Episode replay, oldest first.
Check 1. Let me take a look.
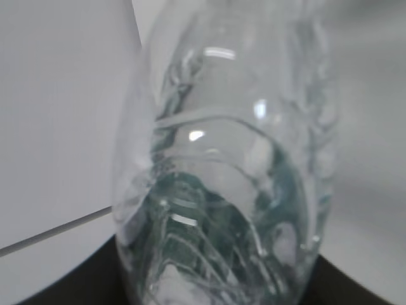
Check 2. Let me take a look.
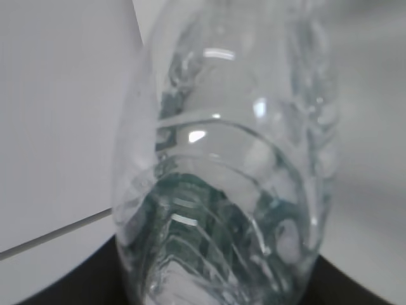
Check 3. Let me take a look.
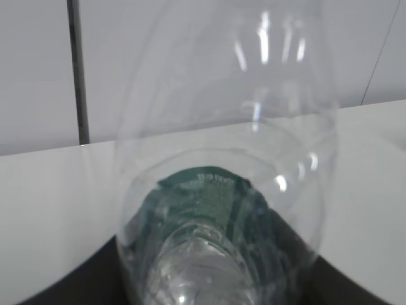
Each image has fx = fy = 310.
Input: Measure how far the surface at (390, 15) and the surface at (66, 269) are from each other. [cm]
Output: 46.9cm.
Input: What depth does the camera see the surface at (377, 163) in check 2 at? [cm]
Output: 21.5cm.
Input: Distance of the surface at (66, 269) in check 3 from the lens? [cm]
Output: 17.0cm.
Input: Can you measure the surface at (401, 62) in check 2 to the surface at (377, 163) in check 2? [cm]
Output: 6.8cm.
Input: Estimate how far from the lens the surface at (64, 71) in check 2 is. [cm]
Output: 35.4cm.
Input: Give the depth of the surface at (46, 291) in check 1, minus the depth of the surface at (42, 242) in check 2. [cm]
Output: -27.0cm.
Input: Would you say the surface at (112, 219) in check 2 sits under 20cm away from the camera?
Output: Nope.
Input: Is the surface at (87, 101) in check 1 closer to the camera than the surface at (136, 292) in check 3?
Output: Nope.
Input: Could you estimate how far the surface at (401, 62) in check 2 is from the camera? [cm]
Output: 18.7cm.
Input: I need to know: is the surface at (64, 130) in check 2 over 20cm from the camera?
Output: Yep.
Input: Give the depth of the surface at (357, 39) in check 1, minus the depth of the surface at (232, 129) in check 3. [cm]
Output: -13.5cm.
